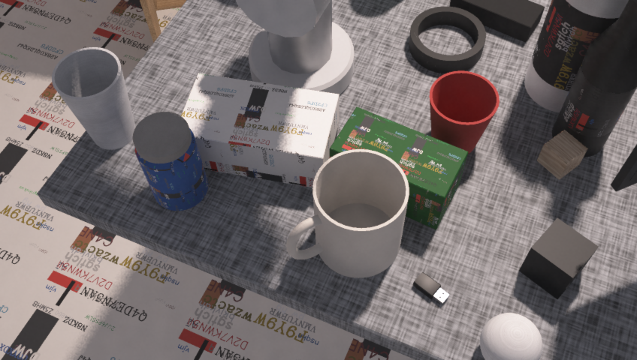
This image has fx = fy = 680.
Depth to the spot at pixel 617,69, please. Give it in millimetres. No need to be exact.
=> 659
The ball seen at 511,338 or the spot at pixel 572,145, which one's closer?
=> ball seen at 511,338
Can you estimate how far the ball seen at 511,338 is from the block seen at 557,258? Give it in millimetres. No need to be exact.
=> 99
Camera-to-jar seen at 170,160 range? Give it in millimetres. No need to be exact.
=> 671
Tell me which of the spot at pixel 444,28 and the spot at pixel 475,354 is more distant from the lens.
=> spot at pixel 444,28
